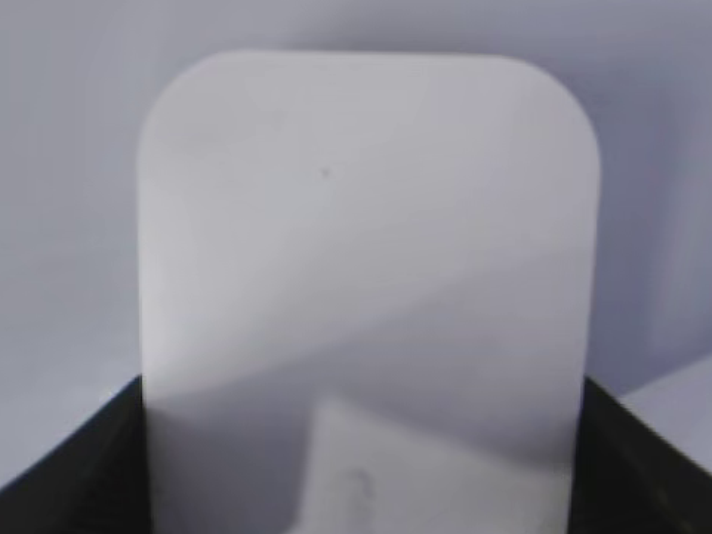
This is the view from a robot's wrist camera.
Q: In the actual world, the spot at (564, 302) is how far from the spot at (28, 369)? Give it in metres.
A: around 0.105 m
Q: Between the spot at (34, 82) and the eraser @ (360, 261), how far is it? Give it in metres.
A: around 0.074 m
Q: From this vantage point, how far off is the spot at (373, 213)? Give it in metres.
A: around 0.095 m
